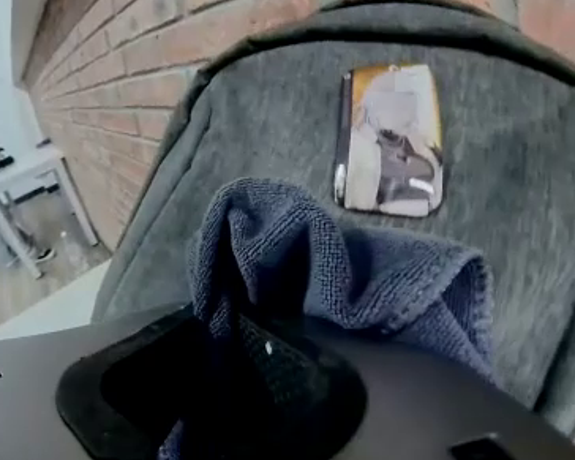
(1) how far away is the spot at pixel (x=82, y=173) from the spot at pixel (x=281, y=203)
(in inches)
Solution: 49.6 in.
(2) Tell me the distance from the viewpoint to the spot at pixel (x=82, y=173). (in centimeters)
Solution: 85.8 cm.
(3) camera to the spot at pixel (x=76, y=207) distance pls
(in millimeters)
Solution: 1238 mm.
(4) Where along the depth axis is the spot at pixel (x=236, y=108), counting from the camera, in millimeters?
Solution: 136 mm.
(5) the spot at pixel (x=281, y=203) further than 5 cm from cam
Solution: Yes.
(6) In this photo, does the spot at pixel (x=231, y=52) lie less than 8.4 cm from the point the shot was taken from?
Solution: No.
